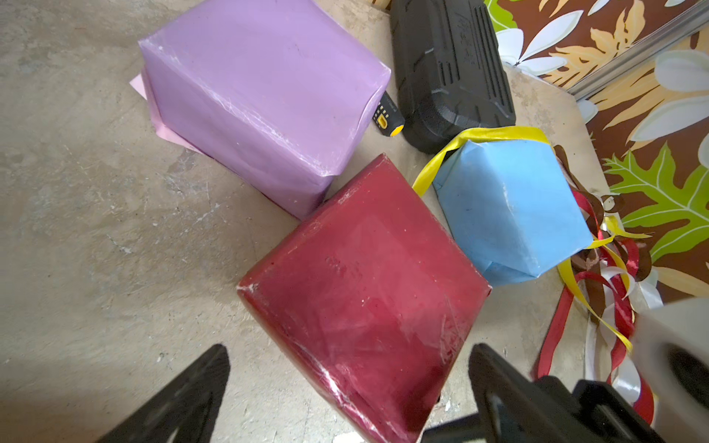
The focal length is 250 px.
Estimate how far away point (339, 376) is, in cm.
13.6
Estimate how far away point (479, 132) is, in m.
0.266
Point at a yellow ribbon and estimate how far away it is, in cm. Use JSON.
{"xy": [499, 133], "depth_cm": 27.1}
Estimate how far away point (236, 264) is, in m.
0.199
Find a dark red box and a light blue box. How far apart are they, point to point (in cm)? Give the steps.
Dark red box: at (365, 287), depth ≈ 15.6 cm
Light blue box: at (506, 207), depth ≈ 23.3 cm
Gap across the image ≈ 14.6 cm
Depth gap = 23.3 - 15.6 = 7.7 cm
Total distance = √(gap across the image² + depth gap²) = √(14.6² + 7.7²) = 16.5 cm
